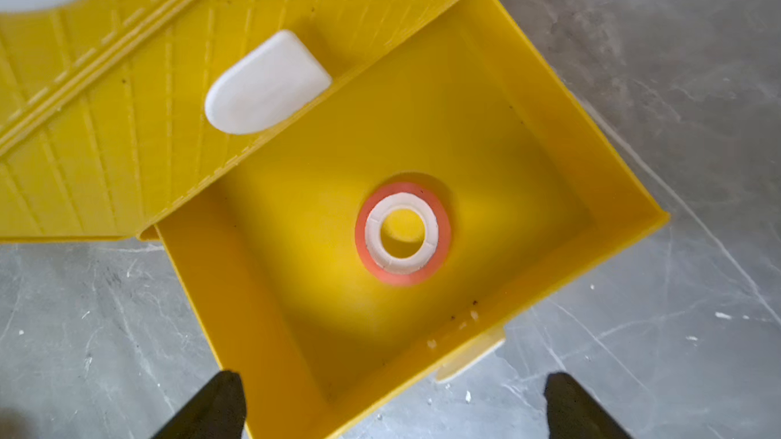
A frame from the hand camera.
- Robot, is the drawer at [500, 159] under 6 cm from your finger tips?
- no
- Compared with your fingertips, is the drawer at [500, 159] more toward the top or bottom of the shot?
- top
